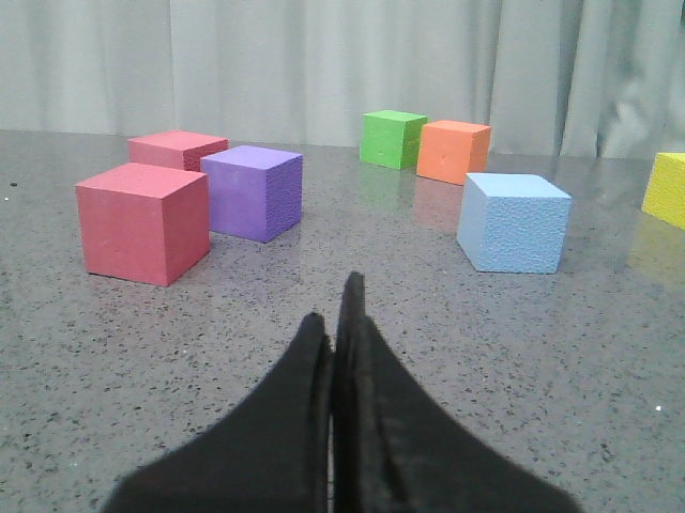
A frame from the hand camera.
Ignore everything else; how wide is the orange cube at pixel column 455, row 146? Reply in plain English.
=> My estimate is 79 millimetres.
If you measured straight from the orange cube at pixel column 455, row 146 to the purple cube at pixel column 255, row 182 with a ruler, what would you get? Reply in plain English.
=> They're about 272 millimetres apart.
What depth would a depth sensor at the camera report for the orange cube at pixel column 455, row 146? Reply in plain English.
=> The camera is 584 millimetres from the orange cube at pixel column 455, row 146.
What's the z-distance of the purple cube at pixel column 255, row 182 from the camera? Reply in plain English.
=> Approximately 398 millimetres.
